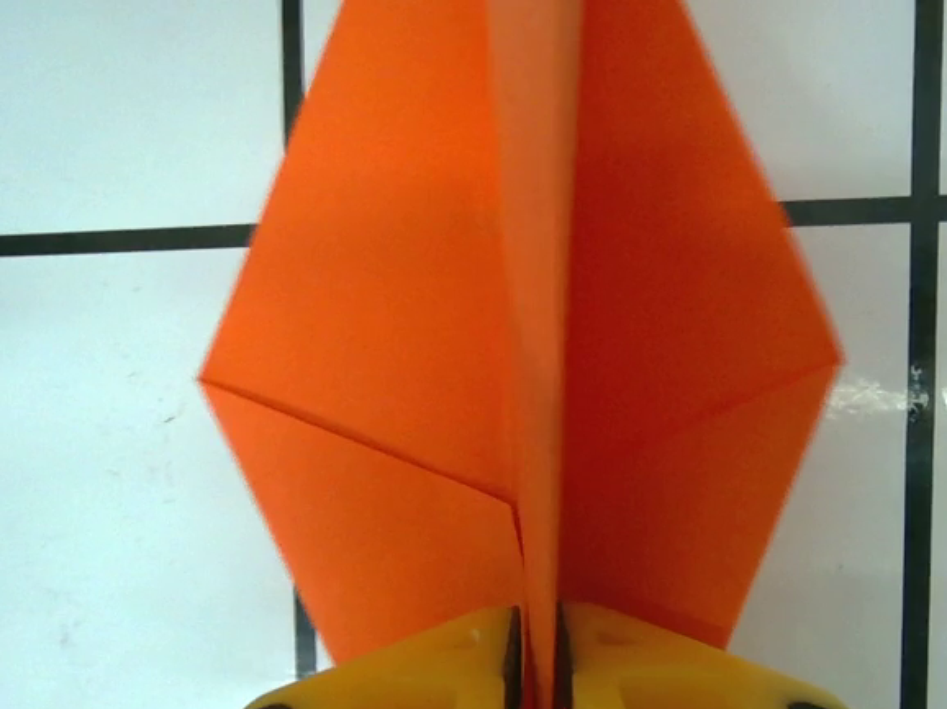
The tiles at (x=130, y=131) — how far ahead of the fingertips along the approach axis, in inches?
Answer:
2.2 inches
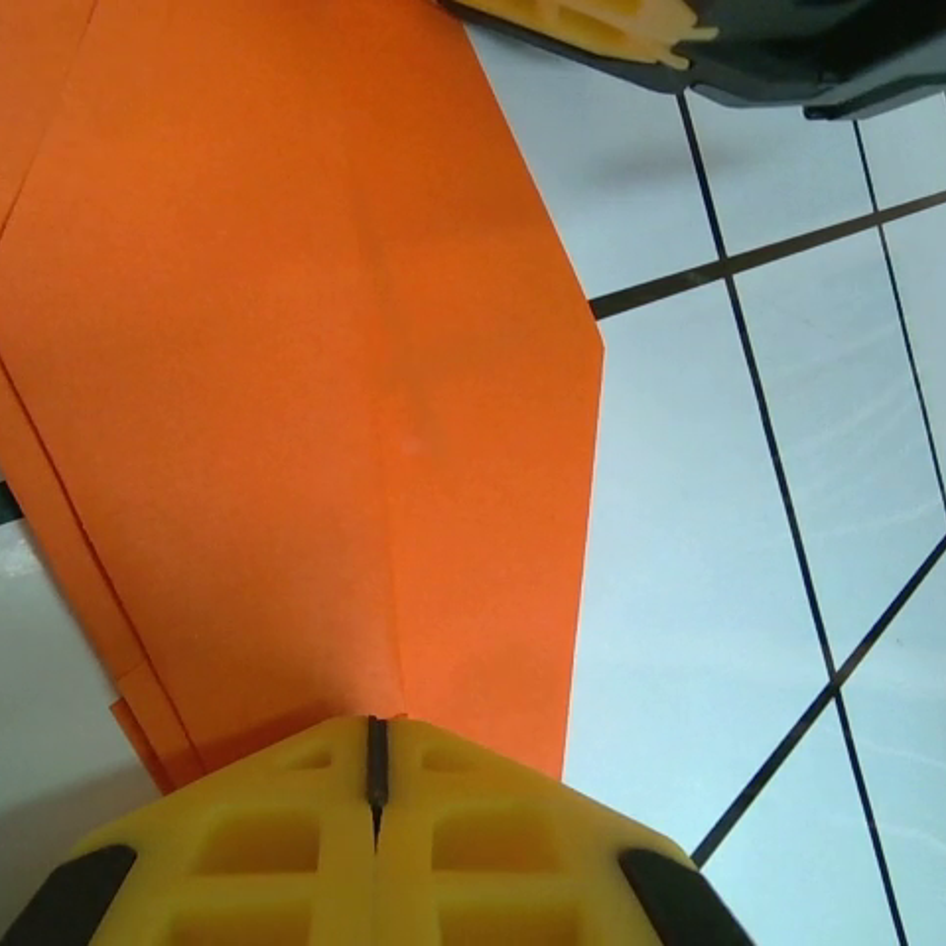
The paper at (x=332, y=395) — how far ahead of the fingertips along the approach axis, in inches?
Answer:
1.1 inches
